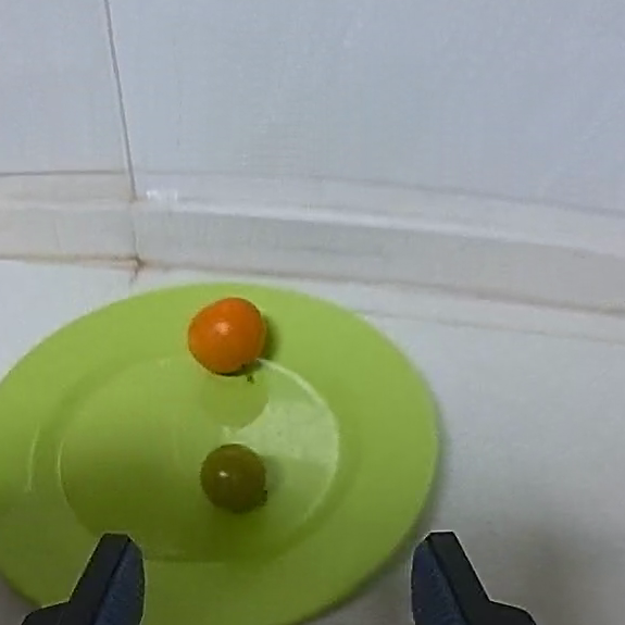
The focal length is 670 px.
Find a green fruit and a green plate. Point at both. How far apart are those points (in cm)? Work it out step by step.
Green fruit: at (234, 476), depth: about 27.3 cm
Green plate: at (95, 437), depth: about 31.7 cm
Gap in the image plane: about 7.2 cm
Depth gap = 31.7 - 27.3 = 4.4 cm
Total distance = sqrt(gap in the image plane^2 + depth gap^2) = sqrt(7.2^2 + 4.4^2) = 8.4 cm
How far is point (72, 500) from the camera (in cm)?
28.9
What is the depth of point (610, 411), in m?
0.323
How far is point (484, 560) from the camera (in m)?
0.264
